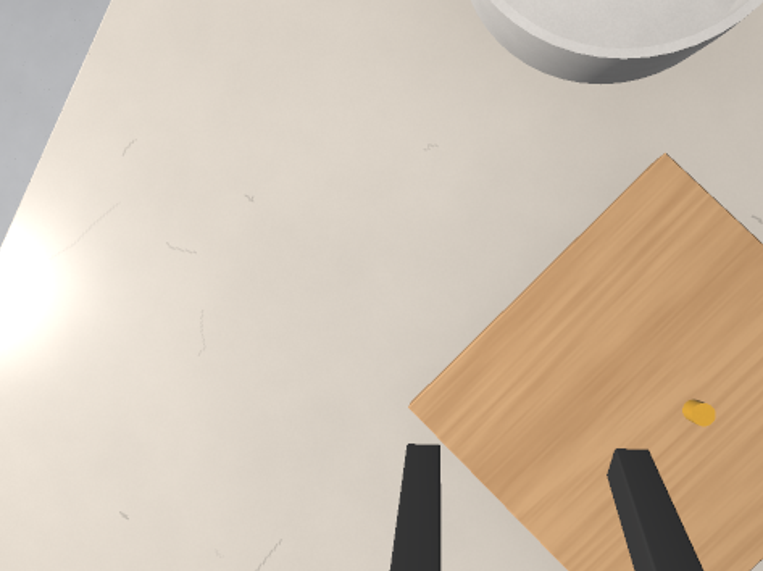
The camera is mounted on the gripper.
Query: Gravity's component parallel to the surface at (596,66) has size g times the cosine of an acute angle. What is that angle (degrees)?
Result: 7
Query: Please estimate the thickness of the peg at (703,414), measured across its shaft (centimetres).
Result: 0.7
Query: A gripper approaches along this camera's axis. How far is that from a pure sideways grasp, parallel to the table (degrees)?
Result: 82
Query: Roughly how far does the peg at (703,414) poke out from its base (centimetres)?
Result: 0.7
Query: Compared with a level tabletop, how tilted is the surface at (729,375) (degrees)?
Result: 0
